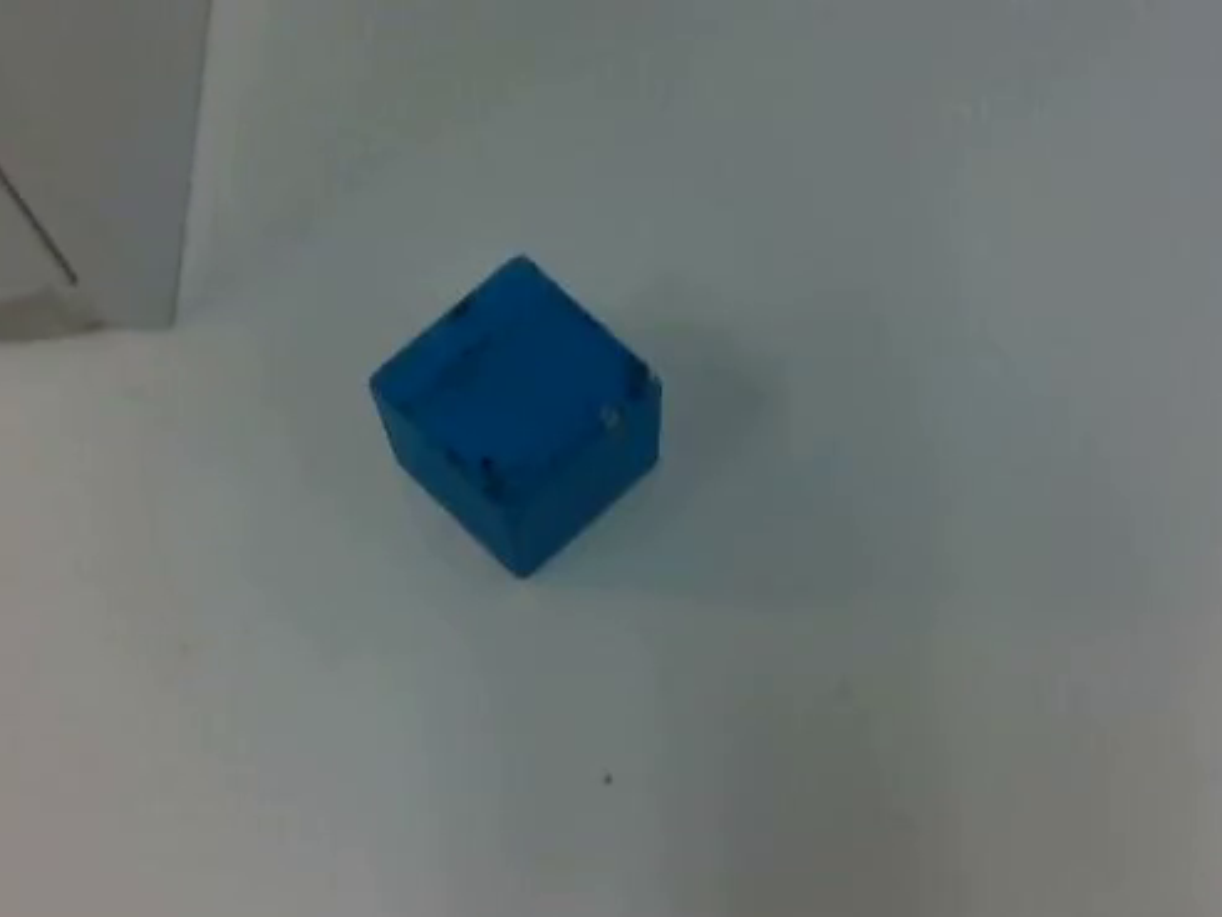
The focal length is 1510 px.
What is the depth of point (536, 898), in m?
0.36
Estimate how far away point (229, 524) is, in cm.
39.6
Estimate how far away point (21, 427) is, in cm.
40.7
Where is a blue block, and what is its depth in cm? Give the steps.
Location: (519, 410)
Edge pixels: (434, 324), (611, 501)
Apparent span = sqrt((611 - 434)^2 + (501 - 324)^2) = 250 px
Physical span: about 6.3 cm
Depth = focal length * physical span / apparent span = 1510 * 6.3 / 250 = 38.1 cm
